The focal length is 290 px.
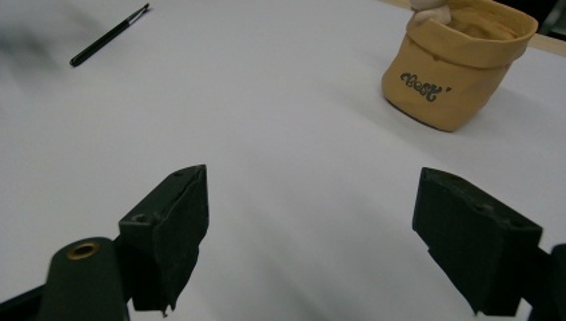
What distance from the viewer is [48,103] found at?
27.3 cm

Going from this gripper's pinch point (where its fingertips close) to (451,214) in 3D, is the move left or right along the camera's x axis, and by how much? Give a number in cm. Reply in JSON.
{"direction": "right", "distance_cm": 3.9}

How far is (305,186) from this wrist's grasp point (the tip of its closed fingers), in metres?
0.088

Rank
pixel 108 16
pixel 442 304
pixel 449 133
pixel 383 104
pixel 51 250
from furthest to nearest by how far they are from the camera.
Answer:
1. pixel 108 16
2. pixel 383 104
3. pixel 449 133
4. pixel 51 250
5. pixel 442 304

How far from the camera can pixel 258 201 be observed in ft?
0.633

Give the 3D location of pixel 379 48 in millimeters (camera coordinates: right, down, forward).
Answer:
(108, -123, 320)

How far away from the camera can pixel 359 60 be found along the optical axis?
0.303 m

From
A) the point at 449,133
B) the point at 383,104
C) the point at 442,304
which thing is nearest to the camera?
the point at 442,304

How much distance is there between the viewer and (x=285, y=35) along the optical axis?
1.134 feet

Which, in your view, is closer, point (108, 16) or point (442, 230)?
point (442, 230)

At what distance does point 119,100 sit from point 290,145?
0.171 m

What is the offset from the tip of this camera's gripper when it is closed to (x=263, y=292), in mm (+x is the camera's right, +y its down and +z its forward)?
(-19, 64, 43)

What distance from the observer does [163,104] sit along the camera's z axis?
26.5 cm

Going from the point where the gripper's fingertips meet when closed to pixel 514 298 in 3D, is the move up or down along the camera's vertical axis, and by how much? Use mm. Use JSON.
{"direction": "down", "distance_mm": 26}

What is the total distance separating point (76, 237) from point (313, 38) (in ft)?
0.977

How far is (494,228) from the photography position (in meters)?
0.067

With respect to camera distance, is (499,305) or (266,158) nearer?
(499,305)

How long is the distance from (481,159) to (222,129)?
7.87 inches

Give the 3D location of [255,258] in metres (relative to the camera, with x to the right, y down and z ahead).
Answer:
(-0.016, 0.057, 0.168)

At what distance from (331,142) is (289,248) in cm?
9.3

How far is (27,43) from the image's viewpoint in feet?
1.152

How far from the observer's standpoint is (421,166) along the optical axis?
0.209 meters

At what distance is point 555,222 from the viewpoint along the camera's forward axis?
0.583ft

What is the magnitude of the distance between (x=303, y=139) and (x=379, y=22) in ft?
0.760

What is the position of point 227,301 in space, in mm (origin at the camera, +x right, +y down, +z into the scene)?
(-29, 75, 153)

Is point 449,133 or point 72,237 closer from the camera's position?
point 72,237

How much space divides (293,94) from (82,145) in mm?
183
